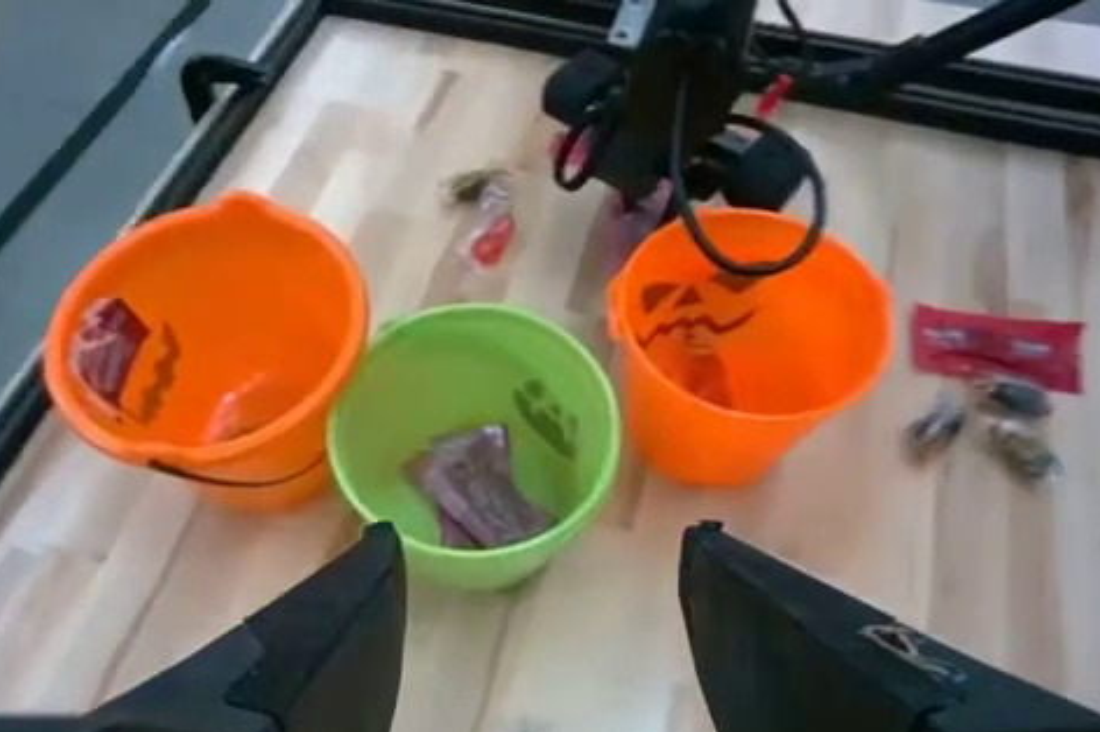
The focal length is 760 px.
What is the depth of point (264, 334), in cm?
49.5
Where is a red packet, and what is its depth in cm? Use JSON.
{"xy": [970, 346], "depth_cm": 52.4}
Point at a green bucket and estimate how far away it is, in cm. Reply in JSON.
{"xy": [467, 364], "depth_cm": 45.4}
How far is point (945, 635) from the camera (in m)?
0.435
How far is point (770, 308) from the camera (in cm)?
49.1
